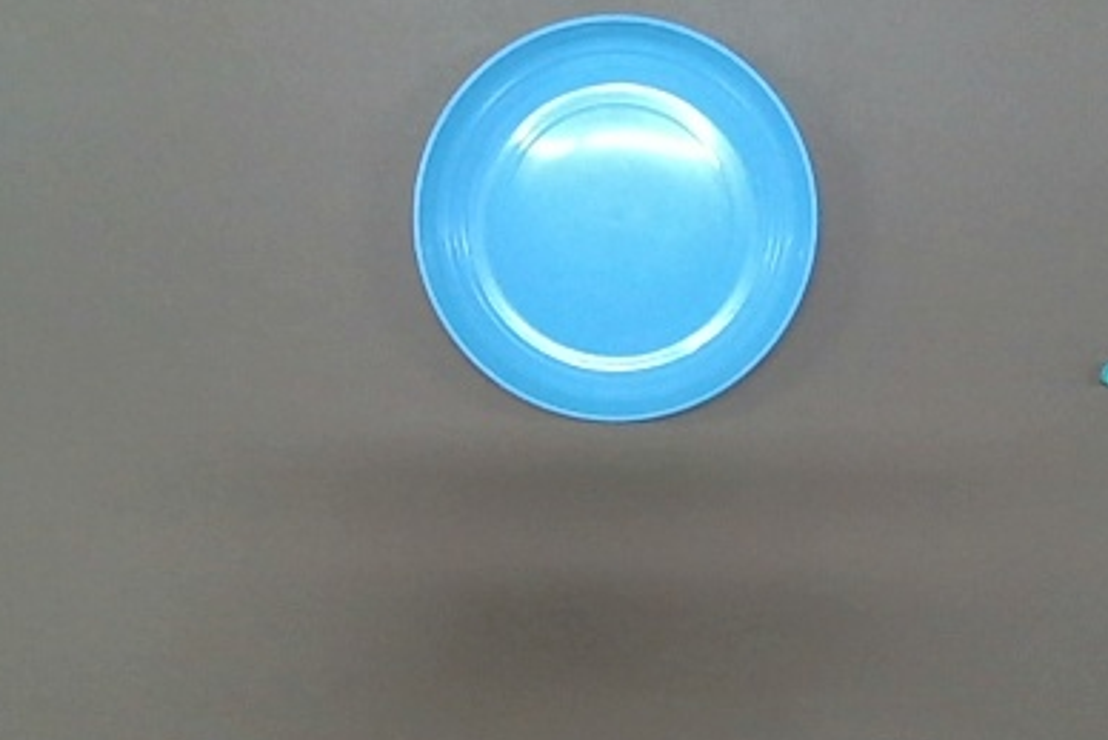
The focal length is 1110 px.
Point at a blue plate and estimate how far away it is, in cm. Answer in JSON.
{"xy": [615, 218], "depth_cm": 56.1}
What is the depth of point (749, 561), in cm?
58.4
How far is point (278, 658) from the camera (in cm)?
59.3
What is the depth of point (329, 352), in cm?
57.3
